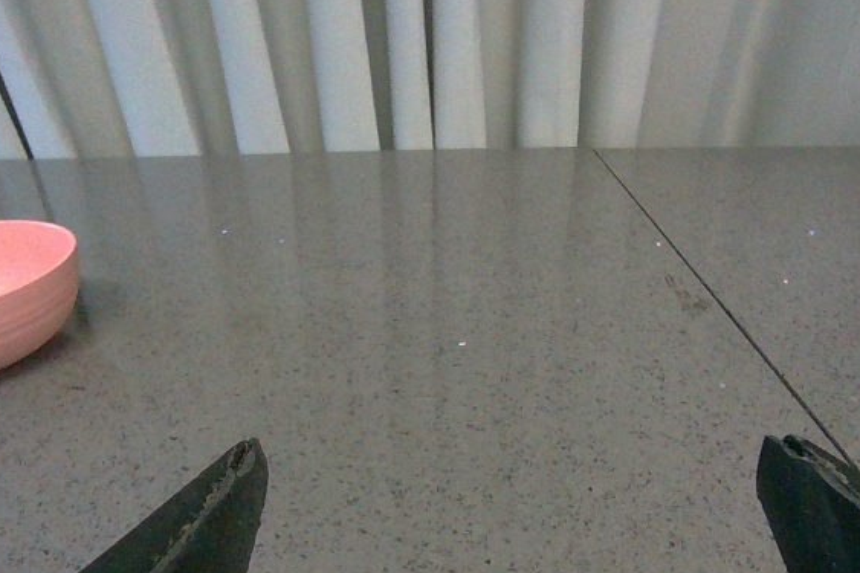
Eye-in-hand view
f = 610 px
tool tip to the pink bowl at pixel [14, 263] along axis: 0.272 m
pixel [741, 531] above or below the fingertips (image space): below
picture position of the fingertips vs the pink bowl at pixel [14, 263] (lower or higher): lower
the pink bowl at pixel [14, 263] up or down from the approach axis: down
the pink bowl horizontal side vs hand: left
